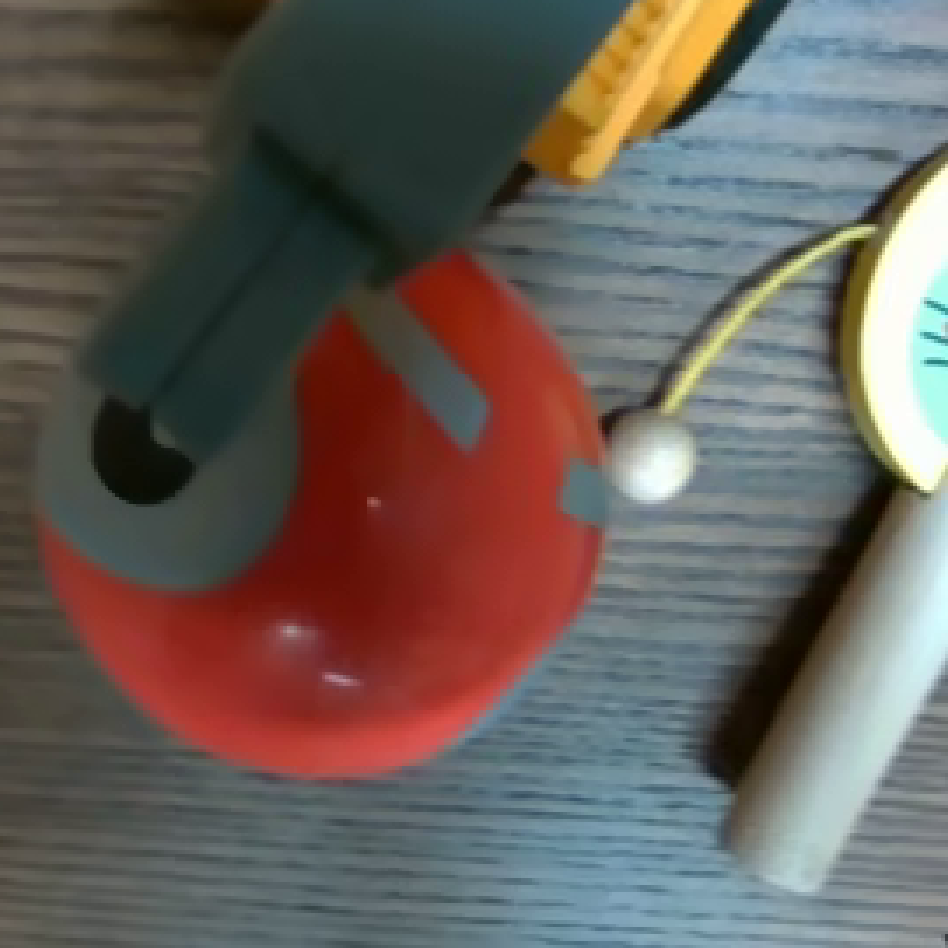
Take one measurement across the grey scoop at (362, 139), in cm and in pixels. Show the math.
Physical span ≈ 1.4 cm
Edges: (238, 49), (473, 220)
Span in the image = sqrt((473 - 238)^2 + (220 - 49)^2) = 291 px
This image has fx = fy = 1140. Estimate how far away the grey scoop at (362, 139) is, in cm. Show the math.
Depth = focal length * physical span / span in the image = 1140 * 1.4 / 291 = 5.5 cm
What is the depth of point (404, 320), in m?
0.099
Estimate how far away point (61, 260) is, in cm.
14.6
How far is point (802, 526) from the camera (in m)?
0.151
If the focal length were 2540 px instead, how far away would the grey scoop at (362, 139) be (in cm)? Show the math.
Depth = focal length * physical span / span in the image = 2540 * 1.4 / 291 = 12.2 cm
